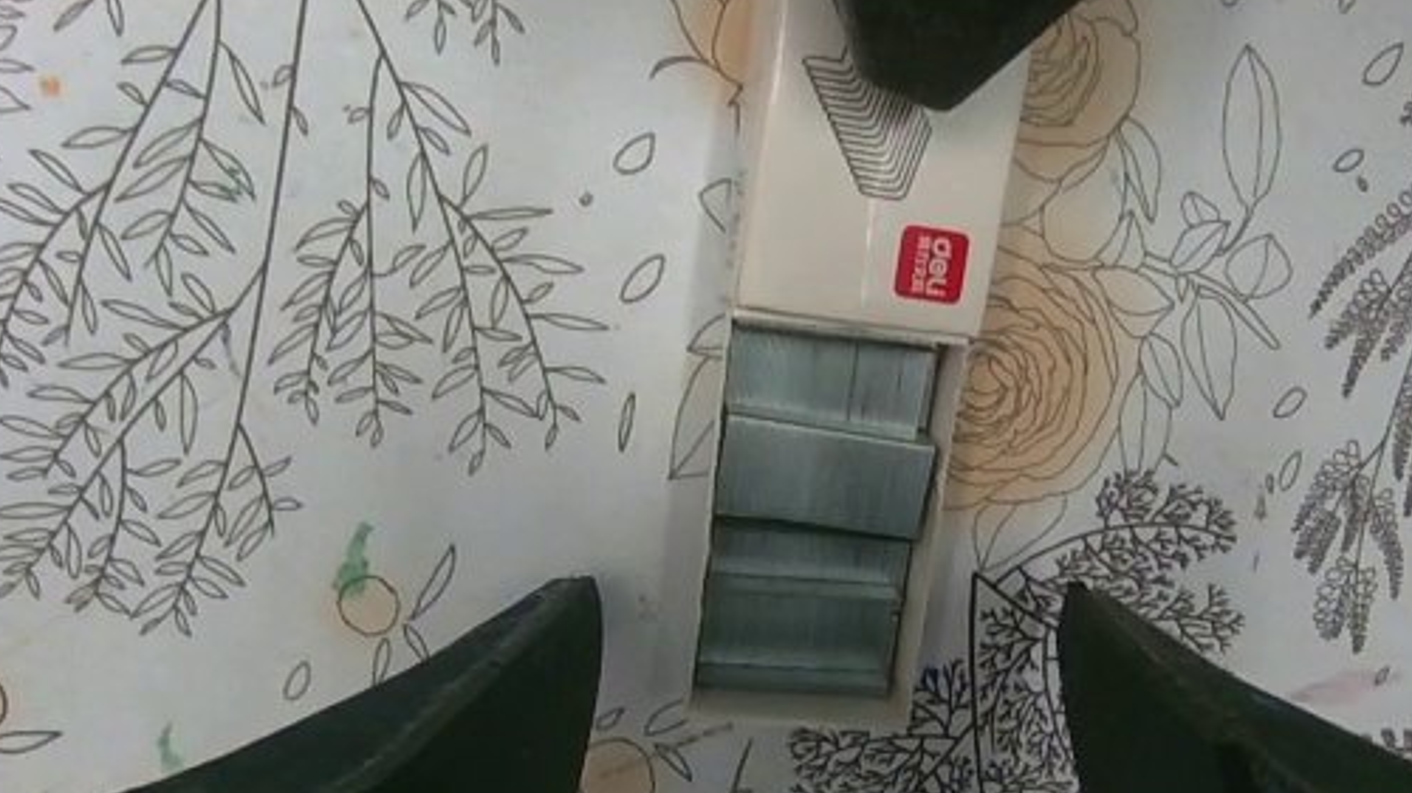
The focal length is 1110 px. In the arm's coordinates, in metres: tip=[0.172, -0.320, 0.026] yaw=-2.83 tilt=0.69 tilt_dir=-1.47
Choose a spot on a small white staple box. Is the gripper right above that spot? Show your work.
Small white staple box: at (871, 190)
Where the gripper would land: (829, 609)
Offset right in the image ~ 0.004 m
Offset up in the image ~ 0.053 m
Image right, in the arm's axes = (cos(yaw), sin(yaw)) = (cos(-2.83), sin(-2.83)) = (-0.952, -0.307)
Image up, in the arm's axes = (-sin(yaw), cos(yaw)) = (0.307, -0.952)
Move = offset right * image right + offset up * image up = 0.004 * (-0.952, -0.307) + 0.053 * (0.307, -0.952) = (0.012, -0.052) m
New position = tip + move = (0.172, -0.320) + (0.012, -0.052) = (0.184, -0.372) m
Distance to move = sqrt(0.012**2 + (-0.052)**2) = 0.053 m
Lined up (within 0.02 m)? 0.053 >= 0.02, so no
